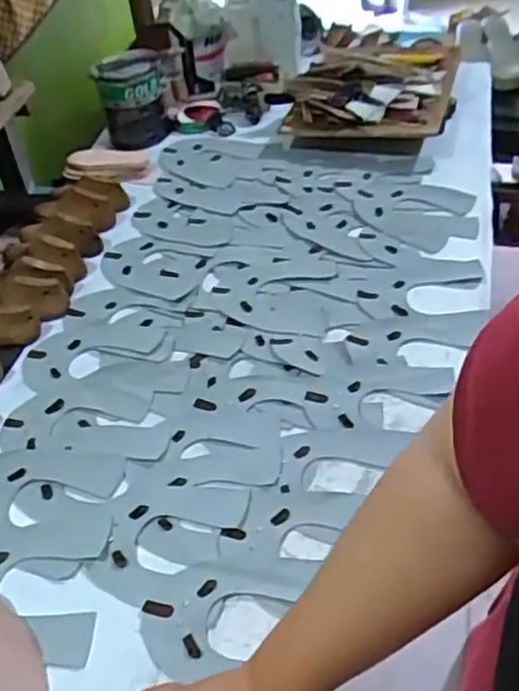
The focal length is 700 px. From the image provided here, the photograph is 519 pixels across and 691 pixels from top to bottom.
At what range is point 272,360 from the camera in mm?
857

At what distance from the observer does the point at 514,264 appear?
190.0 centimetres

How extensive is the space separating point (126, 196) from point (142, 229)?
0.086 meters

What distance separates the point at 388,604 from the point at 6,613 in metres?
0.387

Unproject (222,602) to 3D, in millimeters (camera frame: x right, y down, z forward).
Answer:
(-35, 240, 631)

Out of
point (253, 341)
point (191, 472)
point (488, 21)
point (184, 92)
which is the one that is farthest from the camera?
point (488, 21)

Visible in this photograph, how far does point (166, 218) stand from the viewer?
43.71 inches

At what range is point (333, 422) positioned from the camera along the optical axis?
30.89 inches

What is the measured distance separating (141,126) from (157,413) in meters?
0.624

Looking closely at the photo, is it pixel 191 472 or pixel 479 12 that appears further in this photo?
pixel 479 12

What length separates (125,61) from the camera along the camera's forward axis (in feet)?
3.907

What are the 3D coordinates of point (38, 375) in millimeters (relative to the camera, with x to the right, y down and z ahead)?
(-278, 39, 873)

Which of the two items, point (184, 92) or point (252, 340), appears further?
point (184, 92)

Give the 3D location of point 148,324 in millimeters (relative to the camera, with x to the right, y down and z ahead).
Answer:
(-147, -26, 928)

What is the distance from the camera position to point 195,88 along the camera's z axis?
1435 mm

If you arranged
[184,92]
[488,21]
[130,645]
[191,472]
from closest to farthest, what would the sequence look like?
1. [130,645]
2. [191,472]
3. [184,92]
4. [488,21]

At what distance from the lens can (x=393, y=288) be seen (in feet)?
3.087

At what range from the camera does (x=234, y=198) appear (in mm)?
1122

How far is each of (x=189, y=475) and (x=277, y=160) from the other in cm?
64.5

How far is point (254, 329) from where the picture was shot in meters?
0.905

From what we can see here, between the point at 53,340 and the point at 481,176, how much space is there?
0.711 metres

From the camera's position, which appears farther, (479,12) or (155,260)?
(479,12)

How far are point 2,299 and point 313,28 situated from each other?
1.331 meters
